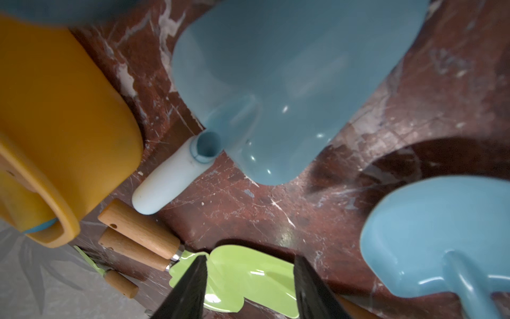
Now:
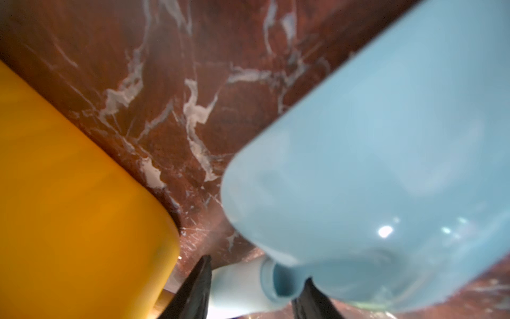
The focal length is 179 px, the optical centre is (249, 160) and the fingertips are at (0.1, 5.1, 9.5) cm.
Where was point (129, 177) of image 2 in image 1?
[105, 79]
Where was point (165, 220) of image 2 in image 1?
[132, 122]
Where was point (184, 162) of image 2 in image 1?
[155, 72]
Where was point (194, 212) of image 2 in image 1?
[158, 123]
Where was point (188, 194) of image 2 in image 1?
[155, 104]
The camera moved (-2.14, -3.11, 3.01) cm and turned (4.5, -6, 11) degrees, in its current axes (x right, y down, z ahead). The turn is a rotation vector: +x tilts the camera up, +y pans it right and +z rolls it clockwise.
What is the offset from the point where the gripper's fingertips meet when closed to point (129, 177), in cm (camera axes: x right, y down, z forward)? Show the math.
Same point in image 1: (105, 79)
Lens distortion: small, but non-square pixels can throw off triangulation
Depth ≈ 10.0 cm
Right of the camera = (x - centre x) · depth / focal length = (129 - 249) · 10.0 / 179 = -6.7 cm
Down from the camera = (y - centre y) · depth / focal length = (177 - 160) · 10.0 / 179 = 0.9 cm
From the fingertips = (right, down, depth) - fingertips = (-6.7, 0.9, 10.0) - (0.1, 5.1, 9.5) = (-6.8, -4.2, 0.5) cm
Would closing now pinch that exact spot? no
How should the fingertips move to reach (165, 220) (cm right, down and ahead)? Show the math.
Same point in image 1: (132, 122)
Lens distortion: small, but non-square pixels can throw off triangulation
Depth ≈ 10.3 cm
Right of the camera ≈ -4.8 cm
Down from the camera ≈ 3.2 cm
From the fingertips = (right, down, depth) - fingertips = (-4.8, 3.2, 10.3) - (0.1, 5.1, 9.5) = (-4.9, -1.9, 0.8) cm
Would closing now pinch that exact spot? maybe
